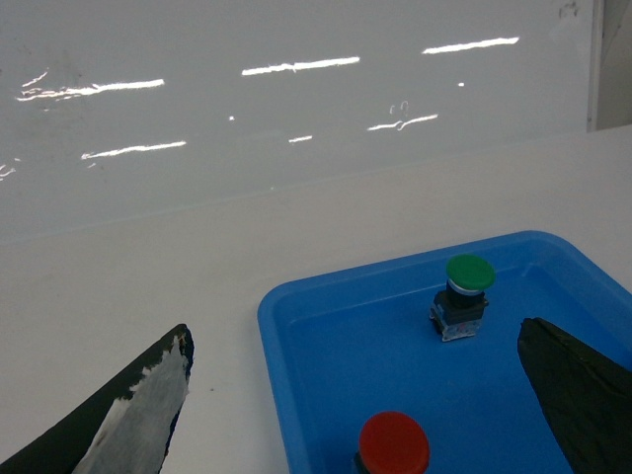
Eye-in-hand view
Need the vertical delta between the gripper's pointing axis and the red button at [393, 441] in gripper coordinates. Measure in centimeters.
Answer:
down by 12.9 cm
How big is the gap between the gripper tips and the green button at [470, 272], in centimeters?
Answer:
approximately 23.5 cm
How should I move, left or right, to get my gripper in line with the red button at [393, 441]?
Answer:
right
